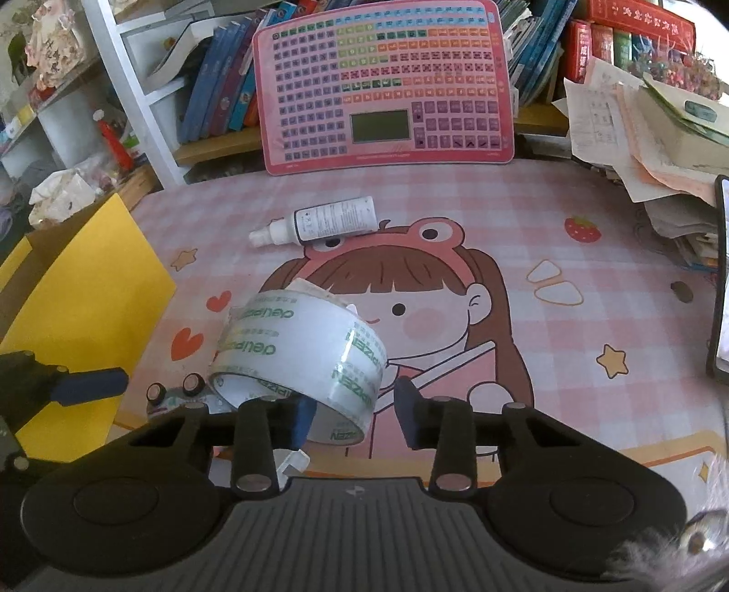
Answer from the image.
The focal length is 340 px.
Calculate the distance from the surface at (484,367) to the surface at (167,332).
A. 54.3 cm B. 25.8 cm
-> B
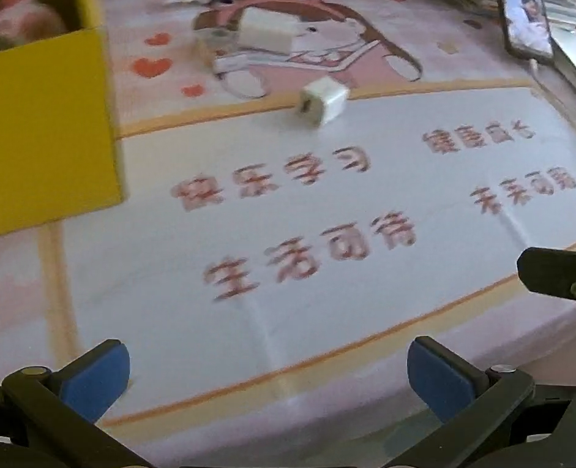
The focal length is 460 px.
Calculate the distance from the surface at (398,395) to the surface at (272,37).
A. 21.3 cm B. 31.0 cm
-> B
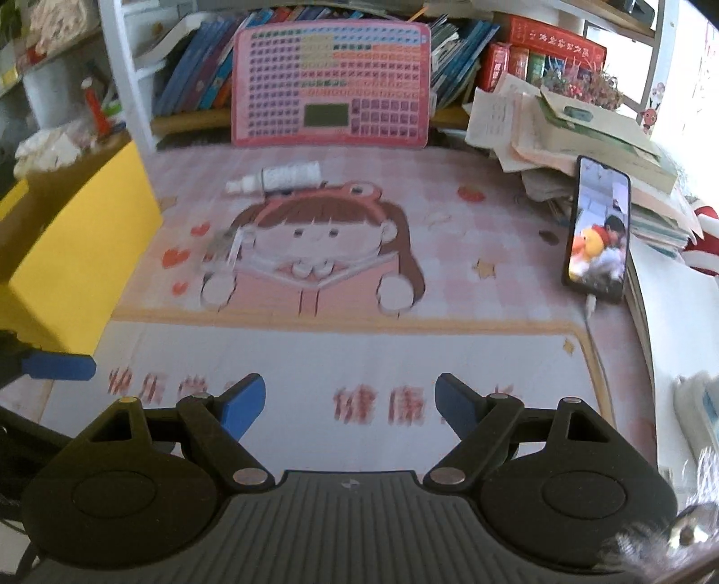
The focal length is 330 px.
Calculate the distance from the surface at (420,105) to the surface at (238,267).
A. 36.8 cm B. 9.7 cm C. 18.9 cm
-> A
